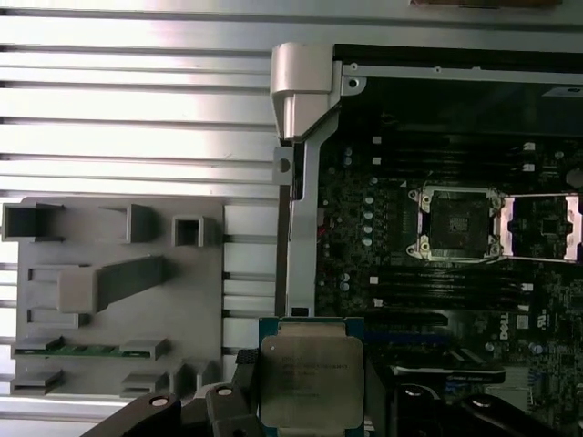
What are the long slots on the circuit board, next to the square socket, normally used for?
Holding memory modules
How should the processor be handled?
Hold it by its edges and avoid touching the contacts on its underside.
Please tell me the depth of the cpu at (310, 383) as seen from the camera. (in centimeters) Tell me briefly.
14.9 cm from the camera.
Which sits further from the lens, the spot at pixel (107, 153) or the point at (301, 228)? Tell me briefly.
Farther: the spot at pixel (107, 153)
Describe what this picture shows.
A gripper holds a computer processor near a Dell motherboard with an open socket, beside a grey holder on a ridged metal surface.
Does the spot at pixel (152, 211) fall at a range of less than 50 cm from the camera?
yes
